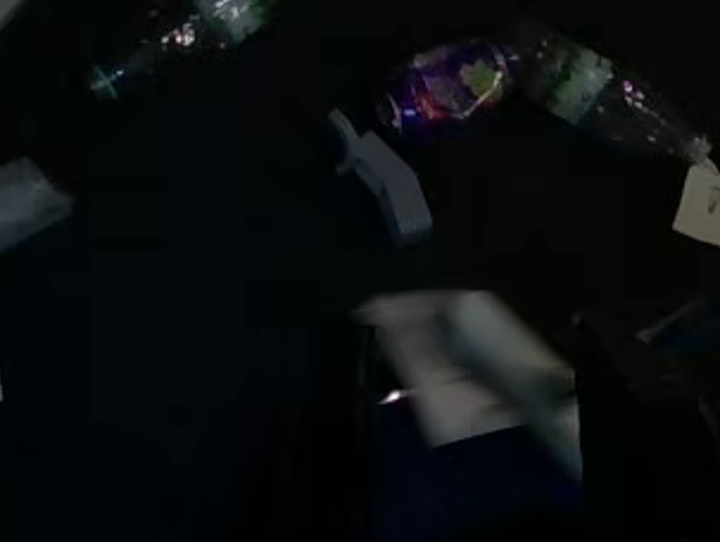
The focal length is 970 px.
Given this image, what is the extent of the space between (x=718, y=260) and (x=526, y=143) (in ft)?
0.570

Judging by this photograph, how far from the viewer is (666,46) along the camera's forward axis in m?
0.771

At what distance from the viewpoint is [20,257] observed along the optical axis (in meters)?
0.659

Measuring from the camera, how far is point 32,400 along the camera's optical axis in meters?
0.643

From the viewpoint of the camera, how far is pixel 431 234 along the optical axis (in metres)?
0.703

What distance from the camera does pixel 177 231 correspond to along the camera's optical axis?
680 mm

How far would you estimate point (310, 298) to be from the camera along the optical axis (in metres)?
0.685

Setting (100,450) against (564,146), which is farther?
(564,146)

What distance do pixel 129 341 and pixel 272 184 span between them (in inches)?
5.80

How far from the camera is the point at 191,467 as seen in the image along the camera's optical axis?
651 mm

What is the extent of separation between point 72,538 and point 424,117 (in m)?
0.363

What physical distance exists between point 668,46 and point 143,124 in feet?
1.380

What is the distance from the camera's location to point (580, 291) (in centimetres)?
71.5

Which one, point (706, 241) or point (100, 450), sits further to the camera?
point (706, 241)

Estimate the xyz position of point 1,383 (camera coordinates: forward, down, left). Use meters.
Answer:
(0.642, 0.073, 0.233)

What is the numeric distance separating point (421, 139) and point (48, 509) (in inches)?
13.99

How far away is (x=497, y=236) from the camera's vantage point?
71.4 cm

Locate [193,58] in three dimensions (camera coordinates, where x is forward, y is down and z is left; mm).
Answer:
(706, -156, 123)

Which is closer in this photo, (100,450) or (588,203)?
(100,450)

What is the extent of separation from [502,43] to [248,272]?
9.88 inches

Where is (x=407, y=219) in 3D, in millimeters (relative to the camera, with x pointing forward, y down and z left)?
(672, -35, -32)
